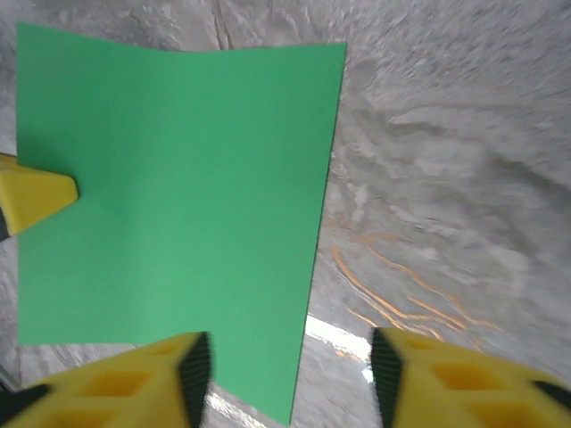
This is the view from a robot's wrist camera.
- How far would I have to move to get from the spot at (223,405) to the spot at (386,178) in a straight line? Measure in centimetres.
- Around 16.3 centimetres, point to point.
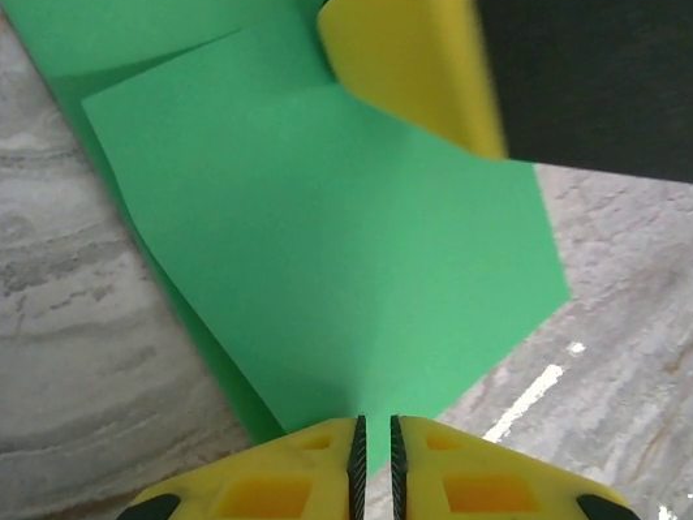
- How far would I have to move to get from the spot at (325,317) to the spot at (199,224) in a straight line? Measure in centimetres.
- Around 3.0 centimetres, point to point.
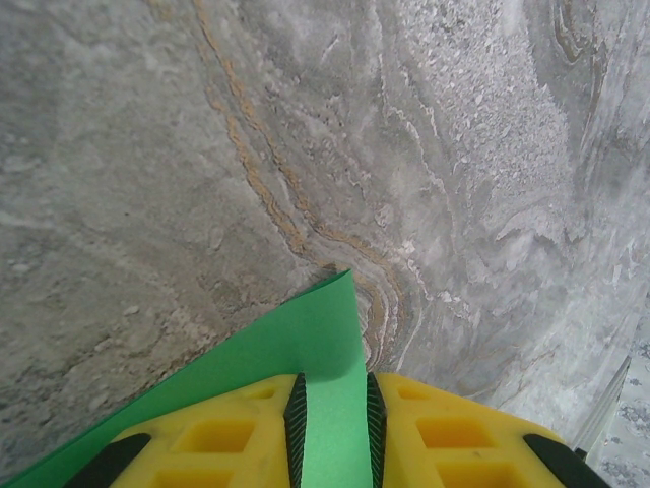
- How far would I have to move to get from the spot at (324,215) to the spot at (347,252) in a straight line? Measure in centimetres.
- Around 1.3 centimetres, point to point.
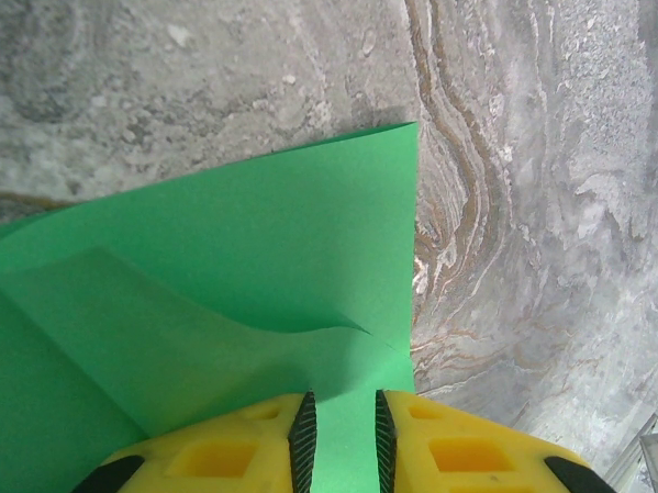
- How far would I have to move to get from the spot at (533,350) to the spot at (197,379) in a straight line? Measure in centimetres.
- Around 15.1 centimetres, point to point.
